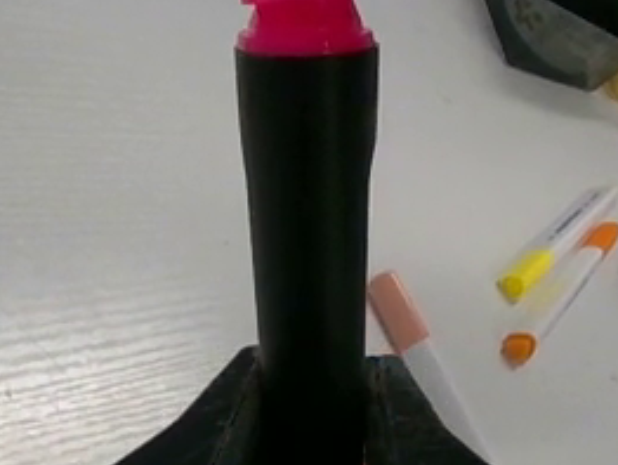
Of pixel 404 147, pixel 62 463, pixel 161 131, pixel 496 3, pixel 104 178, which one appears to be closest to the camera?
pixel 62 463

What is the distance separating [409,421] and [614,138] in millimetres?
457

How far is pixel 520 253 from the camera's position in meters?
0.421

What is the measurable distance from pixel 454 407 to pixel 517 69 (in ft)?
0.775

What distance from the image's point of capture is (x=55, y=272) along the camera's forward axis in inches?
11.31

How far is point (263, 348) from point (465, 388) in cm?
25.4

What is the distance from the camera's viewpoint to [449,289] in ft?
1.254

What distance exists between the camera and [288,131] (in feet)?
0.339

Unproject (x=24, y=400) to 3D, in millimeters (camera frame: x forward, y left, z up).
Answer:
(261, 79, -47)

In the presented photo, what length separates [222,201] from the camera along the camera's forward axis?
0.339 metres

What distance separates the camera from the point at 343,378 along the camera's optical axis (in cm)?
11.7

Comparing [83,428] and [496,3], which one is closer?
[83,428]

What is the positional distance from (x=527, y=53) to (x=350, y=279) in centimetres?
42.1

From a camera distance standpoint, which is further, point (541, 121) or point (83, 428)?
point (541, 121)

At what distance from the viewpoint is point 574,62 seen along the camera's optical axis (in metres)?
0.510

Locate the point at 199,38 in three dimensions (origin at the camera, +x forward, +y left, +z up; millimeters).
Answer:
(378, 44, 78)

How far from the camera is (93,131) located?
0.324 m

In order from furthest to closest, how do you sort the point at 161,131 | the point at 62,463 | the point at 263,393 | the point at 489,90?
1. the point at 489,90
2. the point at 161,131
3. the point at 62,463
4. the point at 263,393

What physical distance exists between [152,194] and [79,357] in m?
0.070

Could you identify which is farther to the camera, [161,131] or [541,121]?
[541,121]

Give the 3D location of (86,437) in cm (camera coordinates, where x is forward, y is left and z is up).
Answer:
(26.5, 6.3, -5.9)

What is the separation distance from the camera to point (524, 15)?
0.502 m

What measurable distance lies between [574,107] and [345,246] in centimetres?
44.0
